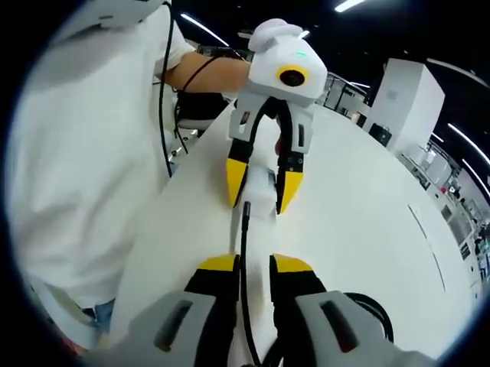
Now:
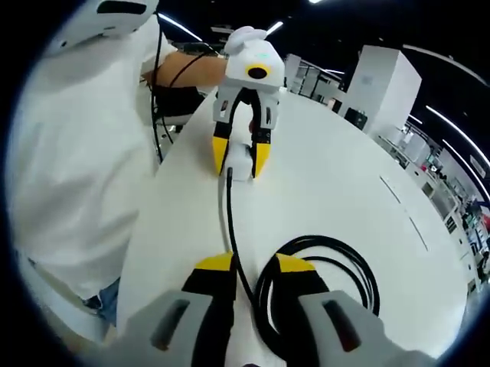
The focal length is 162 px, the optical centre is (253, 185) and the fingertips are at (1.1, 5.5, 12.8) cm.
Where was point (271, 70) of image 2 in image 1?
[310, 75]
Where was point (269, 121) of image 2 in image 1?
[302, 143]
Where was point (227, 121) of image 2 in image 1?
[246, 139]
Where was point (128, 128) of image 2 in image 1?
[132, 135]
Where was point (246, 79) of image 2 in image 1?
[276, 85]
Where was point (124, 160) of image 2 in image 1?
[126, 171]
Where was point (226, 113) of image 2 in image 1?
[246, 128]
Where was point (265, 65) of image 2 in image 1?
[302, 67]
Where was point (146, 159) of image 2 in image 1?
[151, 174]
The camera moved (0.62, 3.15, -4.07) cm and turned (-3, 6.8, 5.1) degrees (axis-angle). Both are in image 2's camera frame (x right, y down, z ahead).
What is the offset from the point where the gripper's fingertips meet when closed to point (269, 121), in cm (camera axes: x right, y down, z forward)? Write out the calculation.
In image 1: (302, 143)
Lens distortion: too large to triangulate
Depth: about 22.1 cm
Right of the camera: about 2.3 cm
Down from the camera: about -9.2 cm
From the fingertips = (right, down, depth) - fingertips = (2.3, -9.2, 22.1) - (1.1, 5.5, 12.8) = (1.2, -14.7, 9.3) cm
Would the fingertips close on that exact spot? no
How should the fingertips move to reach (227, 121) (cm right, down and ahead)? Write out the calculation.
In image 1: (246, 139)
Lens distortion: too large to triangulate
Depth: about 20.6 cm
Right of the camera: about -3.7 cm
Down from the camera: about -8.7 cm
From the fingertips = (right, down, depth) - fingertips = (-3.7, -8.7, 20.6) - (1.1, 5.5, 12.8) = (-4.8, -14.2, 7.8) cm
Would the fingertips close on that exact spot? no
